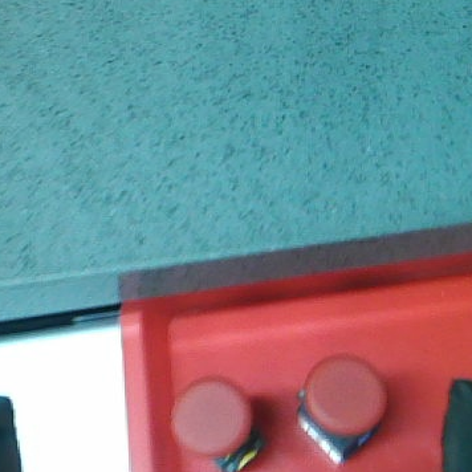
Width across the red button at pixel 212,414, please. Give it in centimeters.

About 3.6 cm, judging by the image.

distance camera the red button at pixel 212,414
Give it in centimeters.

About 30.1 cm.

